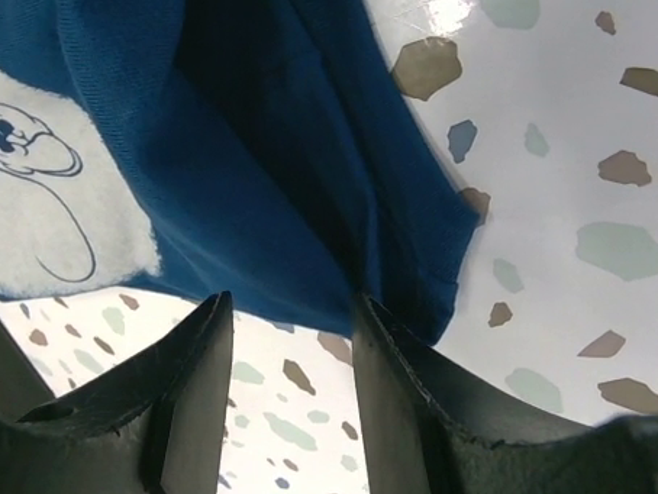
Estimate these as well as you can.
In camera coordinates, point 107,213 has a depth of 20 cm.
When point 115,381 and point 632,344 are compared by camera distance, the farther is point 632,344.
The camera is separated from point 247,442 by 28 cm.
The actual distance between point 267,78 and point 107,213 is close to 8 cm.
In this image, the depth of point 335,32 is roughly 14 cm.
Between point 150,315 and point 267,78, the lens is nearest to point 267,78.
